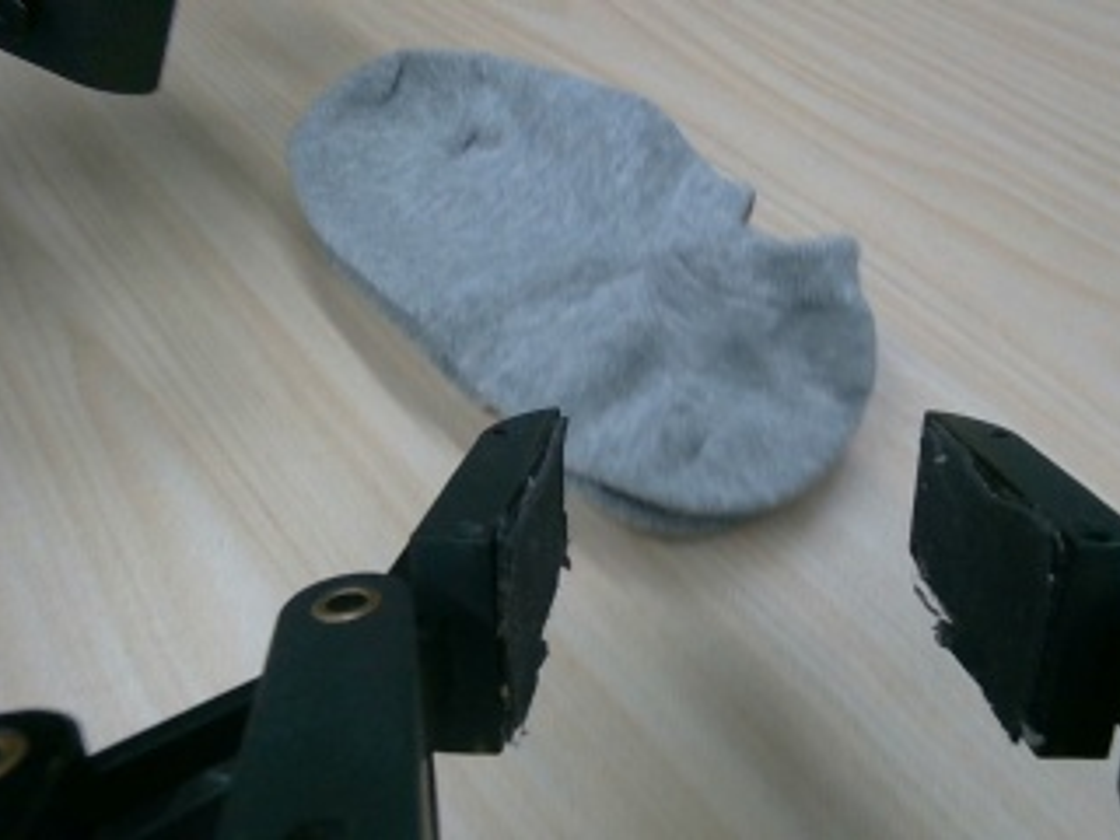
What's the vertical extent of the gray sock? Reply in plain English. It's 19mm tall.
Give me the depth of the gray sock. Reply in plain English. The camera is 179mm from the gray sock.
